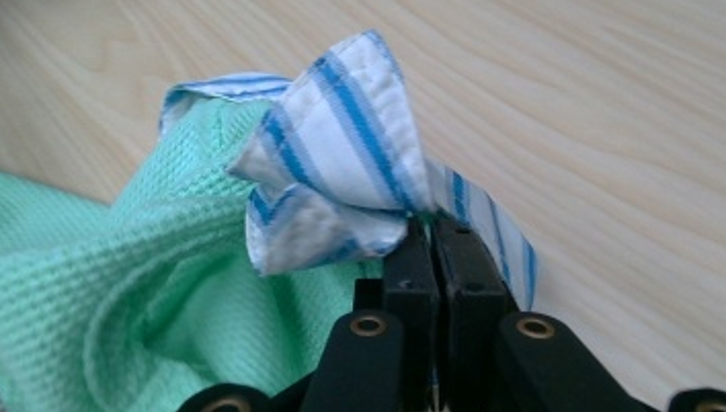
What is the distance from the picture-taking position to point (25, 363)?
9.6cm

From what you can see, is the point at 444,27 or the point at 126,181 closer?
the point at 126,181

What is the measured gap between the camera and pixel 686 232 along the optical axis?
5.78 inches

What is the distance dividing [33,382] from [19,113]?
15.6 centimetres

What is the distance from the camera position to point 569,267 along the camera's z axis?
0.14 m

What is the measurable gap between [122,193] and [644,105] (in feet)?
0.68

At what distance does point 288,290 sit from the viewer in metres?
0.14

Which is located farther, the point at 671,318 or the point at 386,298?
the point at 671,318

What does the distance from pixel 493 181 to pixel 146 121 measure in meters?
0.15

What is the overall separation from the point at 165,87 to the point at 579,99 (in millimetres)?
180

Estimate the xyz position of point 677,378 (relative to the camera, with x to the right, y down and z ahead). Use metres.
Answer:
(0.091, 0.050, 0.123)

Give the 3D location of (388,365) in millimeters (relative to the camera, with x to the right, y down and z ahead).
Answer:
(4, 22, 60)

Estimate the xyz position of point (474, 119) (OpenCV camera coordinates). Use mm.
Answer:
(45, -35, 180)

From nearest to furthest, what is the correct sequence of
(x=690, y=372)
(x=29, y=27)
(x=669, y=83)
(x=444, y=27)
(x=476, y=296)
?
1. (x=476, y=296)
2. (x=690, y=372)
3. (x=669, y=83)
4. (x=444, y=27)
5. (x=29, y=27)

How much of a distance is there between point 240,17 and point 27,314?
177mm

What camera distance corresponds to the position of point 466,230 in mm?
96

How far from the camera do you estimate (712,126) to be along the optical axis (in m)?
0.17

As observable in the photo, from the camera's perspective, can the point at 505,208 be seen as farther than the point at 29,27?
No

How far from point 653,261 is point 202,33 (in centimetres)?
21.8

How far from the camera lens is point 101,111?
0.655ft

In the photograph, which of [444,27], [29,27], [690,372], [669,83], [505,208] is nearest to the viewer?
[690,372]

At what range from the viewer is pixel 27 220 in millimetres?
170

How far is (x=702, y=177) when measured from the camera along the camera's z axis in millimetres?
158
